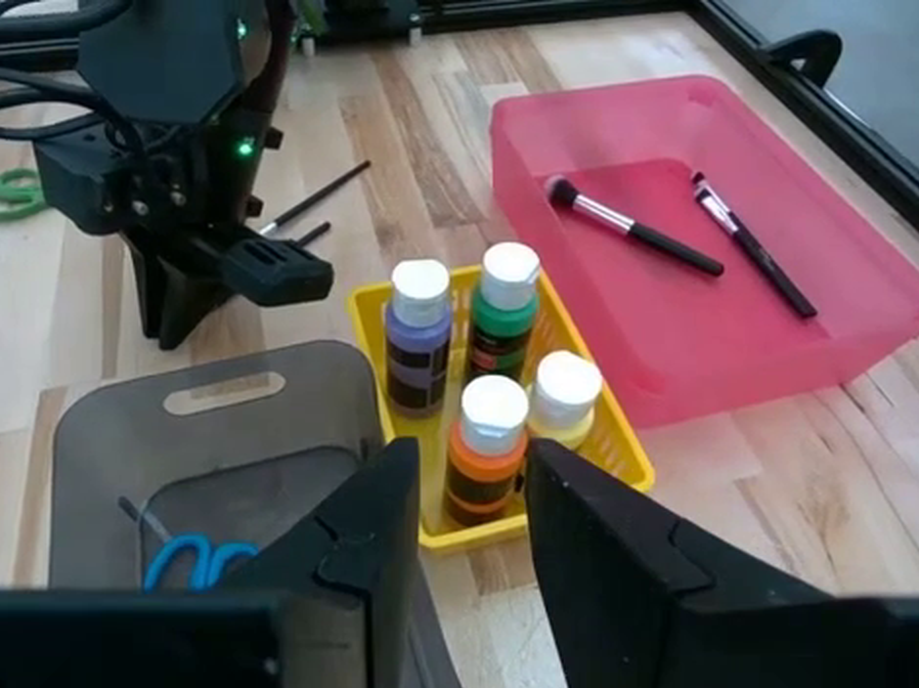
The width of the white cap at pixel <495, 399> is 2.6cm.
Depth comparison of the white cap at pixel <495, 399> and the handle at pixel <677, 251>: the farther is the handle.
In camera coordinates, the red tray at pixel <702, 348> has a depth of 40.7cm.
